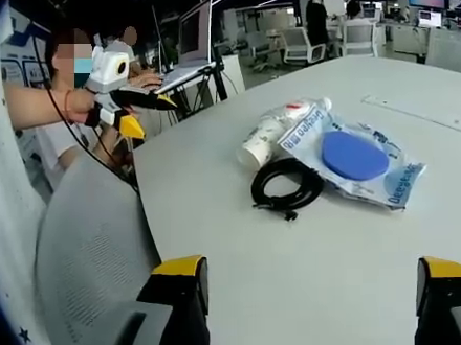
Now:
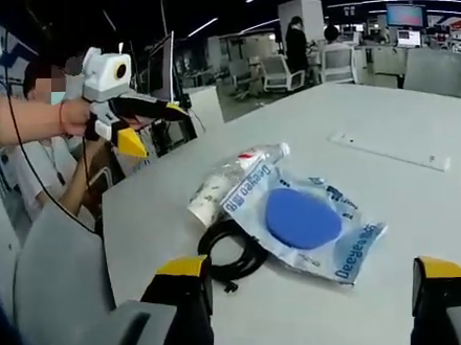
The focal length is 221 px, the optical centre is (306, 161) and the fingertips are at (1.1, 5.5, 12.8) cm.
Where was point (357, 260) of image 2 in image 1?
[406, 189]
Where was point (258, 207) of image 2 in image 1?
[314, 146]
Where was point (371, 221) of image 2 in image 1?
[412, 161]
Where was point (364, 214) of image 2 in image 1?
[406, 156]
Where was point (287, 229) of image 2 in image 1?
[342, 163]
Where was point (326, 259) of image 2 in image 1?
[378, 189]
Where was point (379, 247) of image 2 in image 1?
[420, 184]
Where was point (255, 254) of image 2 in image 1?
[310, 188]
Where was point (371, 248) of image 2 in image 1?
[415, 181]
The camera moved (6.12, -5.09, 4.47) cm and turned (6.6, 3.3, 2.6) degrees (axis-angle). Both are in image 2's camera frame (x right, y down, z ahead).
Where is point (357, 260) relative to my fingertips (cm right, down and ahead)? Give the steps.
Match in image 1: (406, 189)
Lens distortion: too large to triangulate
Depth by eye ≈ 22.9 cm
Right of the camera ≈ 5.9 cm
Down from the camera ≈ 11.3 cm
Offset = (right, down, depth) - fingertips = (5.9, 11.3, 22.9) - (1.1, 5.5, 12.8) = (4.8, 5.8, 10.1) cm
Is that point where the fingertips would close? no
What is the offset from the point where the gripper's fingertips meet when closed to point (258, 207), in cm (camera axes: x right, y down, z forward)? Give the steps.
Match in image 1: (314, 146)
Lens distortion: small
Corrected for the turn = (314, 146) rotated by (-6.6, -3.3, -2.6) degrees = (301, 171)
Shift in x = 301 - 258 = 43 px
Pixels from centre = 301 - 306 = -5 px
Depth = (focal length * move right - pixels from centre * move ahead) / shift = (221 * 6.12 - (-5) * 4.47) / 43 = (1352.52 - (-22.35)) / 43 = 1374.87 / 43 = 32.0 cm
Right of the camera ≈ -7.1 cm
Down from the camera ≈ 6.8 cm
Offset = (right, down, depth) - fingertips = (-7.1, 6.8, 32.0) - (1.1, 5.5, 12.8) = (-8.2, 1.3, 19.2) cm
Is that point where the fingertips would close? no
